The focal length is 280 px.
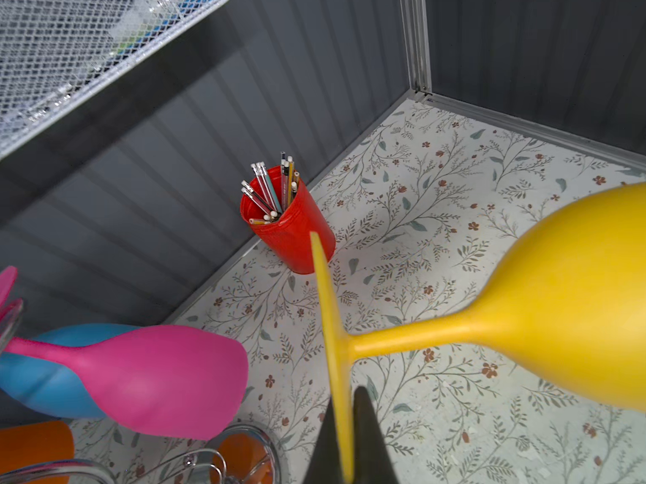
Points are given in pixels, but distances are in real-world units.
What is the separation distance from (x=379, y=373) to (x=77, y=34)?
0.493 meters

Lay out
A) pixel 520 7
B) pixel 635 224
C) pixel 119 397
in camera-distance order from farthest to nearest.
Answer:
pixel 520 7
pixel 119 397
pixel 635 224

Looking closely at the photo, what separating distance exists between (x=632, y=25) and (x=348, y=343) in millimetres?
587

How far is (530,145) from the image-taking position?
0.481 metres

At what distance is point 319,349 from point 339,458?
39.7cm

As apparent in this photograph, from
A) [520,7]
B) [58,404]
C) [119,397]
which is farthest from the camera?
[520,7]

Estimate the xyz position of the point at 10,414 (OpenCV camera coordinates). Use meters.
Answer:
(-0.533, 0.277, 0.540)

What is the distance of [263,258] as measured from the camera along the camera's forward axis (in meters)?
0.586

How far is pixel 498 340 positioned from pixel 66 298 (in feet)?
2.060

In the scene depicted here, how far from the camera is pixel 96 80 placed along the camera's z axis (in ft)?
0.961

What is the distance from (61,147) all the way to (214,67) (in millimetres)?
229

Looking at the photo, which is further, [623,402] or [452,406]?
[452,406]

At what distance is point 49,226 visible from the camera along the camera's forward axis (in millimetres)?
441

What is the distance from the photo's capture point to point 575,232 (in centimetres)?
8.7

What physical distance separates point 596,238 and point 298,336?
1.417 ft

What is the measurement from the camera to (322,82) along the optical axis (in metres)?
0.577

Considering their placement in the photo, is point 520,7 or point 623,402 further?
point 520,7

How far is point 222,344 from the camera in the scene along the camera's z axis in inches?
10.66

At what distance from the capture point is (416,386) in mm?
367

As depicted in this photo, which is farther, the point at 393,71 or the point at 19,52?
the point at 393,71

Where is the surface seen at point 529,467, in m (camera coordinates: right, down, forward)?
(0.223, 0.228, 0.286)

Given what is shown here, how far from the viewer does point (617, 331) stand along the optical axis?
0.241 feet

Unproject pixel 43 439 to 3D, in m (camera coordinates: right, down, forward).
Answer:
(-0.261, 0.174, 0.293)
